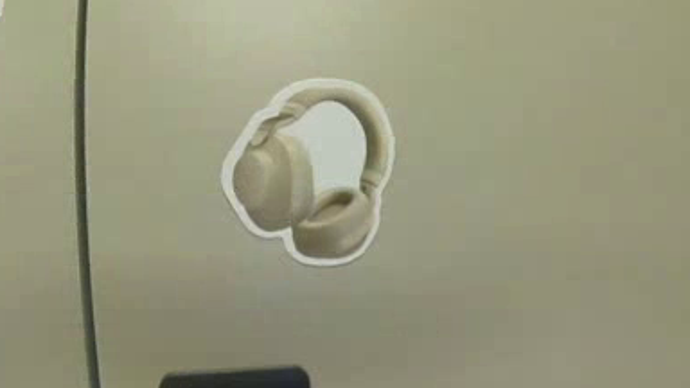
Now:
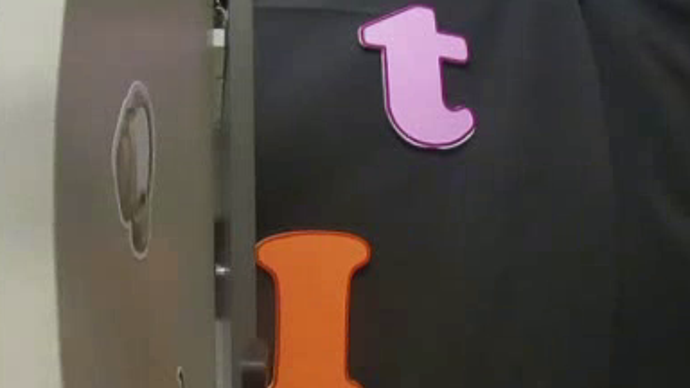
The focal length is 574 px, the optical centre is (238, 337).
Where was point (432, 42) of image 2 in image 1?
hidden
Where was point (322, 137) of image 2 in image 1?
hidden
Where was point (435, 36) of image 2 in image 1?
hidden
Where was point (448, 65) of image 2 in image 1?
hidden
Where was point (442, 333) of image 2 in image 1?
hidden
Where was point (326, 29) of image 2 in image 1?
hidden
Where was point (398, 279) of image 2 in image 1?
hidden
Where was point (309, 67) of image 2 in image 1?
hidden
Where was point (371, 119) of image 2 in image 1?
hidden
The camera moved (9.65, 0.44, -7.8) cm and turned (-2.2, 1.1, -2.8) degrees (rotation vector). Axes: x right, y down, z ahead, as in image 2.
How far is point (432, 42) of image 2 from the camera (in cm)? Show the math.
Match in image 1: hidden, so can't triangulate
Estimated depth ≈ 37.5 cm
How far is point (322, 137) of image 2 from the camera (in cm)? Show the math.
Match in image 1: hidden, so can't triangulate
Estimated depth ≈ 38.0 cm
